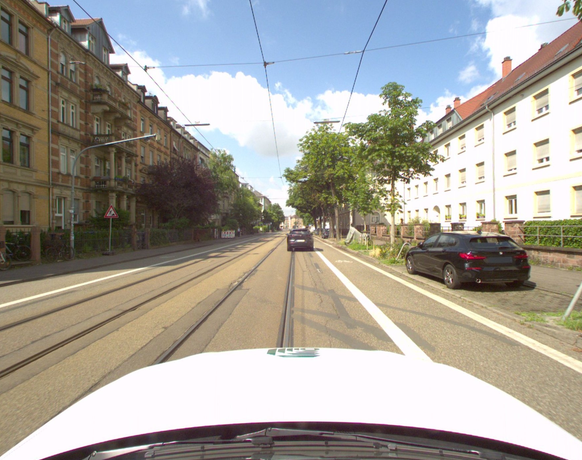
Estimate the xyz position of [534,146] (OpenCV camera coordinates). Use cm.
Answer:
(1501, -512, 1983)

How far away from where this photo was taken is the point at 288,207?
2912 inches

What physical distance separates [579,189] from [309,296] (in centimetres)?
1807

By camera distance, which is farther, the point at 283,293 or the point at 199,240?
the point at 199,240

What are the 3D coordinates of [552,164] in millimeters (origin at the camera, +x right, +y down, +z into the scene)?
(15015, -3708, 18482)

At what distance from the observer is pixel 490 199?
24.5m

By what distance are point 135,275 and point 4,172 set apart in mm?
14759

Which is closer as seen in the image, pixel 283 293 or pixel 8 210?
pixel 283 293

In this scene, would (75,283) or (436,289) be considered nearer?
(436,289)

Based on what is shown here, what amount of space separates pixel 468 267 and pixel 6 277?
1387cm

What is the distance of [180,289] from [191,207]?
24.8m

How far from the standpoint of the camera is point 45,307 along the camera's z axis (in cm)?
638

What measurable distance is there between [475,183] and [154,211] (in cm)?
3428

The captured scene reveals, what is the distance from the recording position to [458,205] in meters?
29.3

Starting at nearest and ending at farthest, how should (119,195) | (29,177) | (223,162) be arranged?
(29,177) → (119,195) → (223,162)

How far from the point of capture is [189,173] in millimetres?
33731

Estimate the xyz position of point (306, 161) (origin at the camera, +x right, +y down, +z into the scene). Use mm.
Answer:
(1806, -7663, 36563)

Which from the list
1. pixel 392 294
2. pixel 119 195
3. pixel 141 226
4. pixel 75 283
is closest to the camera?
pixel 392 294

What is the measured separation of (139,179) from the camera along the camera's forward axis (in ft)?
116

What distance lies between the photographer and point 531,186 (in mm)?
20166

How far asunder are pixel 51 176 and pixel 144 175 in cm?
1416

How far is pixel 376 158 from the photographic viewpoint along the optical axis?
48.9 ft

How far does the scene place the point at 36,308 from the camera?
6423 millimetres
